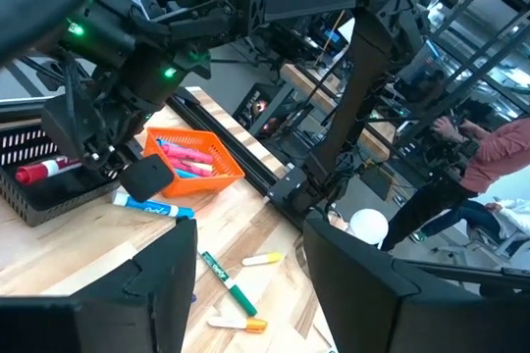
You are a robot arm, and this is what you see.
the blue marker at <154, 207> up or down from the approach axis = down
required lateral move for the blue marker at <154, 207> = left
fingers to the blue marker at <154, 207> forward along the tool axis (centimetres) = 30.6
